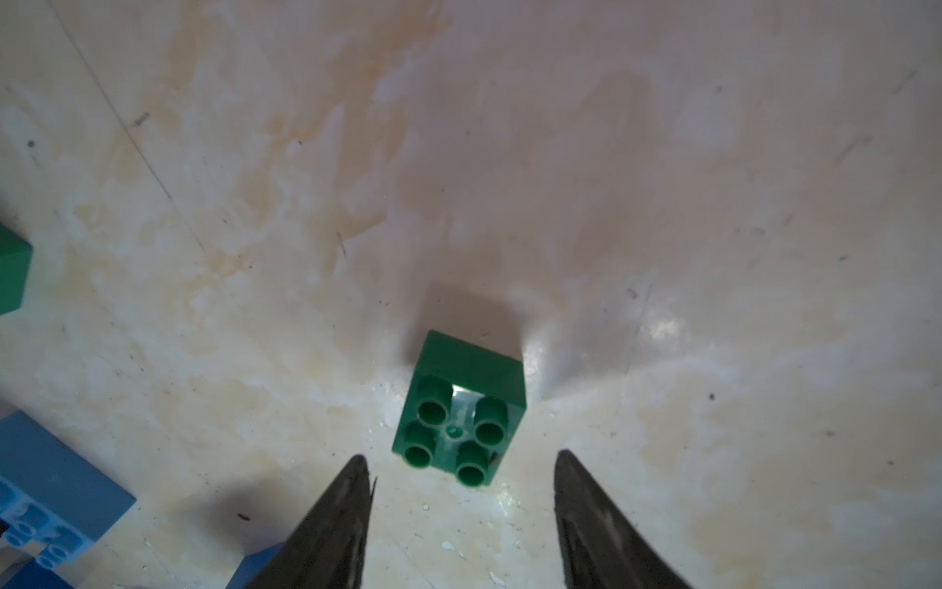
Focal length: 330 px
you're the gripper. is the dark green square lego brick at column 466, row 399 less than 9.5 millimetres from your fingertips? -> no
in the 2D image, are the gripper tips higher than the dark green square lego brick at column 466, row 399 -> no
